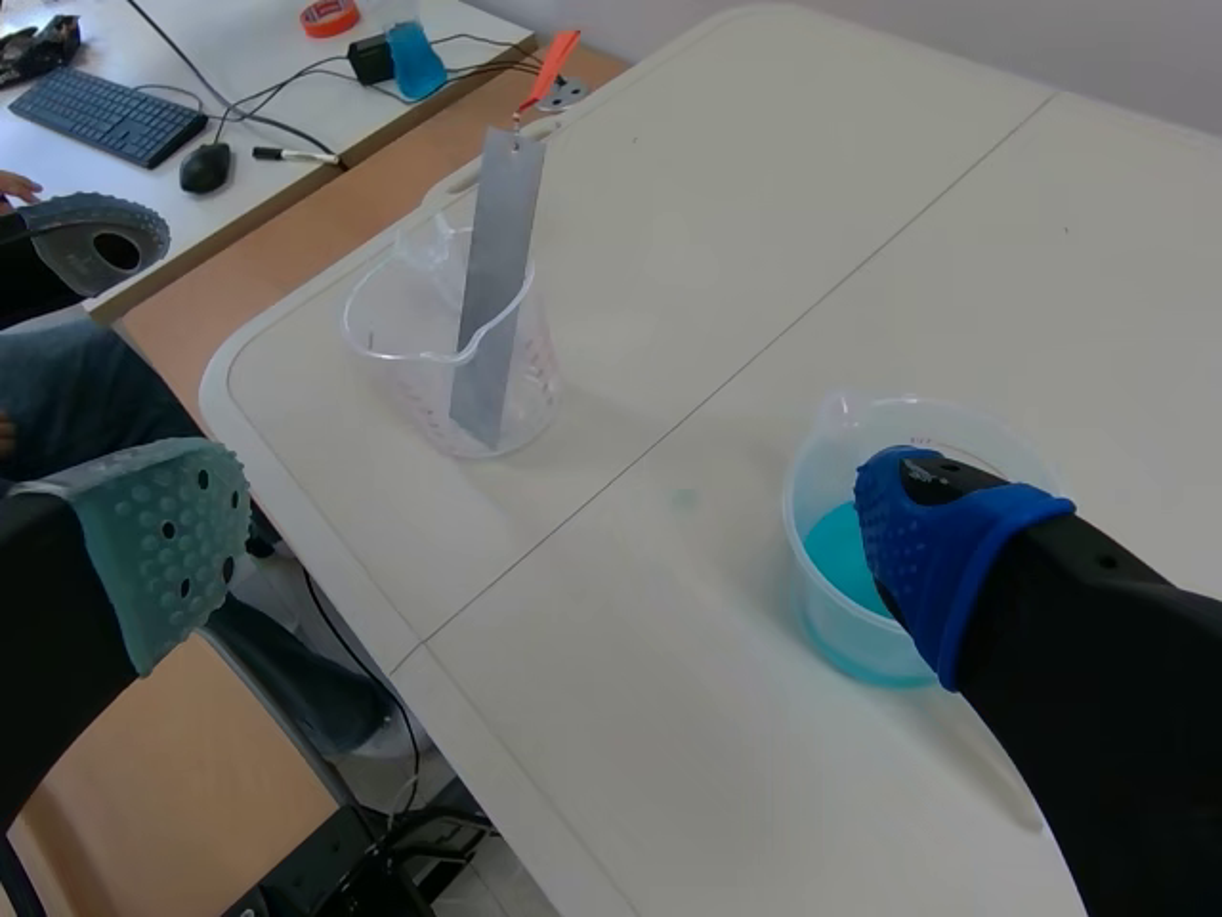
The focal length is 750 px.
Along whichever side is longest, how long is the plate at (493, 287) (centimetres)? Answer: Approximately 14.2 cm.
Need the closer of the keyboard at (105, 115) and the plate at (493, 287) to the camera. Answer: The plate.
